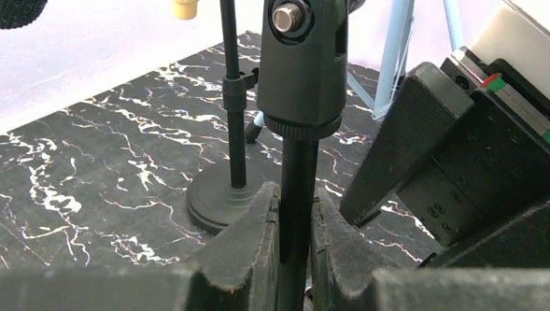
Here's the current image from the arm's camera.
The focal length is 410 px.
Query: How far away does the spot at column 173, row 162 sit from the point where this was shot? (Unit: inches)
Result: 20 inches
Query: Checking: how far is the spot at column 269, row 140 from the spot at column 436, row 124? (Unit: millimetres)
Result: 424 millimetres
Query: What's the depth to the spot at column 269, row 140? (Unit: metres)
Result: 0.55 metres
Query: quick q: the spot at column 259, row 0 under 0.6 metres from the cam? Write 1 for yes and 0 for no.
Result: 0
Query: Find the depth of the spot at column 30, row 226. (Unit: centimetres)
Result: 41 centimetres
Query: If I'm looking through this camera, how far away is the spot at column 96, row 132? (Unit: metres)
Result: 0.55 metres
